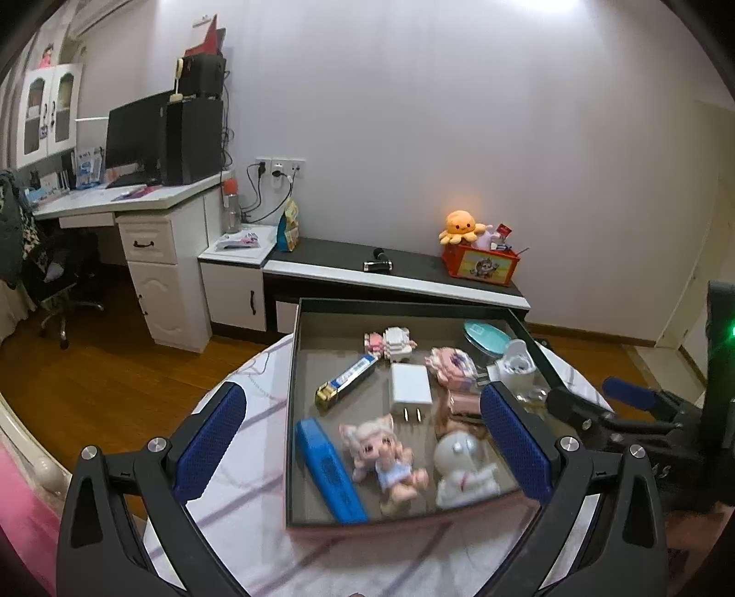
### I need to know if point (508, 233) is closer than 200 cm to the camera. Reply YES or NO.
YES

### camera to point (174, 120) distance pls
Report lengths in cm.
74.6 cm

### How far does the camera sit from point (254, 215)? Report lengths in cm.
130.2 cm

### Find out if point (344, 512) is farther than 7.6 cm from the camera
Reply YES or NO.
YES

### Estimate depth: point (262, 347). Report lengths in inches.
50.1 in

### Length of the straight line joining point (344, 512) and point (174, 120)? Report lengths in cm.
125.7 cm

